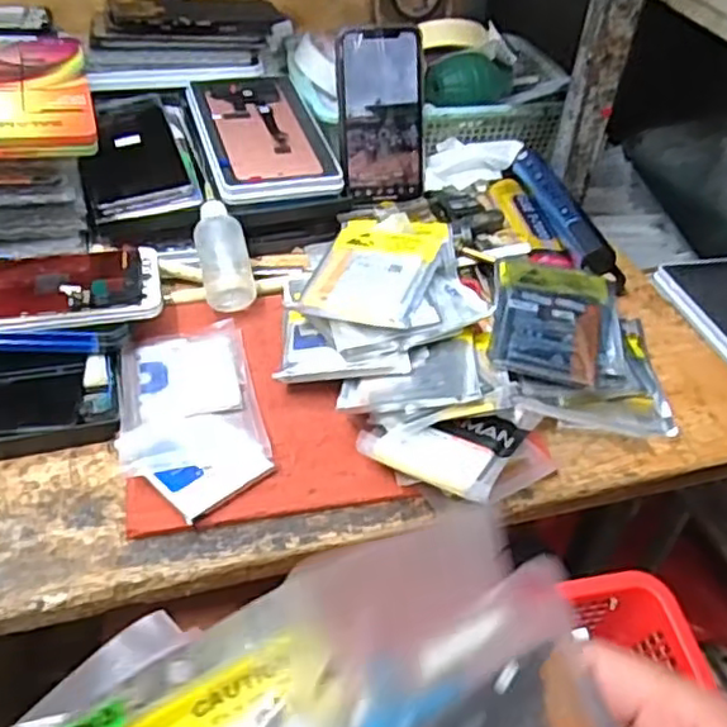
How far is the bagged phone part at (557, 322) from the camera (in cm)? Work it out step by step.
Opposite edges: (491, 335), (621, 336)
Real size parallel to the image plane: about 9.2 cm
Size in pixels = sqrt((621 - 491)^2 + (336 - 335)^2) = 130 px
Focal length: about 760 px
Distance = focal length * real size / size in pixels = 760 * 9.2 / 130 = 53.8 cm
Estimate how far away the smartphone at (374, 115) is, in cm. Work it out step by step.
Opposite edges: (377, 27), (384, 201)
Real size parallel to the image plane: about 15.3 cm
Size in pixels = sqrt((384 - 377)^2 + (201 - 27)^2) = 174 px
Distance = focal length * real size / size in pixels = 760 * 15.3 / 174 = 66.8 cm
